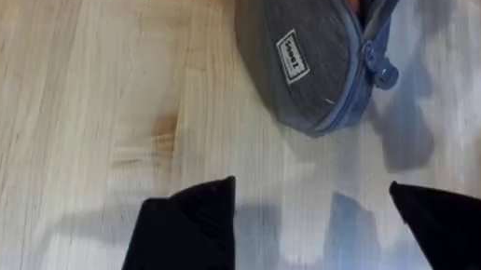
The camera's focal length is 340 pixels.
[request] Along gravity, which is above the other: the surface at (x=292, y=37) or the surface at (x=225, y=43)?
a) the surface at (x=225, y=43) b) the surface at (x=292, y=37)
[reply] b) the surface at (x=292, y=37)
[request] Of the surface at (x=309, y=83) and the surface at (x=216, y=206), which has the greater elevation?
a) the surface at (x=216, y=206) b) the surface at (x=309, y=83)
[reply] a) the surface at (x=216, y=206)
